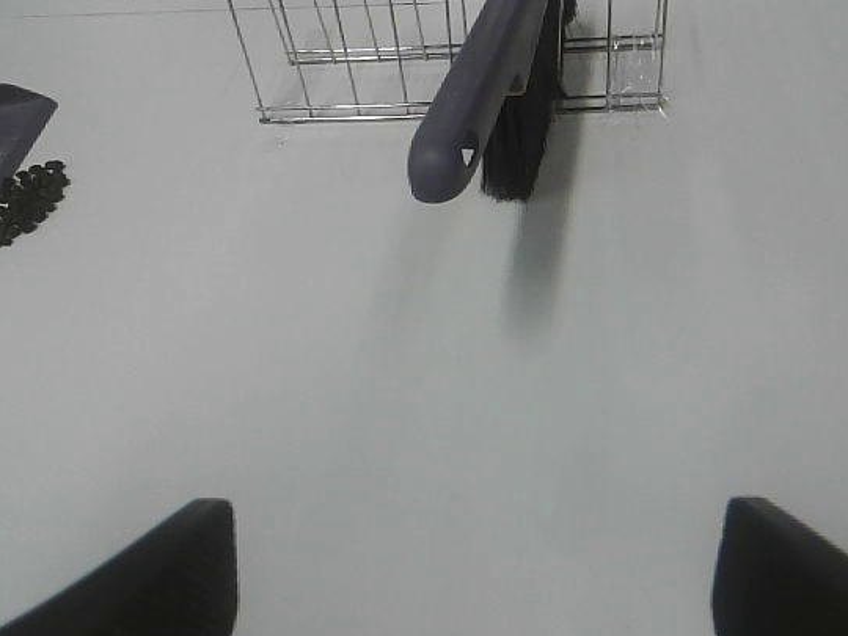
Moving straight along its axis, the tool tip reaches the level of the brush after 0.270 m.
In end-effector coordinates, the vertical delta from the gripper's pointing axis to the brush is 0.052 m up.
